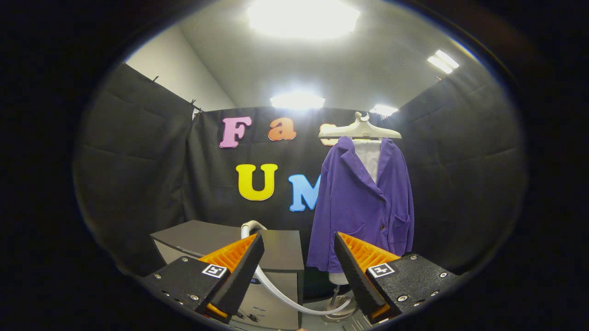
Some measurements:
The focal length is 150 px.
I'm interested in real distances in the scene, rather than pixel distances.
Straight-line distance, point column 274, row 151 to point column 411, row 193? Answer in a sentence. The direct distance between point column 274, row 151 and point column 411, row 193 works out to 95.0 centimeters.
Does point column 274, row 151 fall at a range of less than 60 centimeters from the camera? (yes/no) No
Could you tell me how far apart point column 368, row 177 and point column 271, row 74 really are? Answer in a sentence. As the crow flies, point column 368, row 177 to point column 271, row 74 is 235.2 centimeters.
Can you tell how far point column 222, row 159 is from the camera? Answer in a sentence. The distance between the camera and point column 222, row 159 comes out to 104.3 centimeters.
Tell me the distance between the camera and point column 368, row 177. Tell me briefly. Point column 368, row 177 sits 48.8 centimeters from the camera.
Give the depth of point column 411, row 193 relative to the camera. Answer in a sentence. The distance between the camera and point column 411, row 193 comes out to 49.0 centimeters.
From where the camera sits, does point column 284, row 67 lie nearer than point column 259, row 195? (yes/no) No
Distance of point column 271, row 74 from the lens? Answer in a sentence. Measured from the camera, point column 271, row 74 is 187.6 centimeters away.
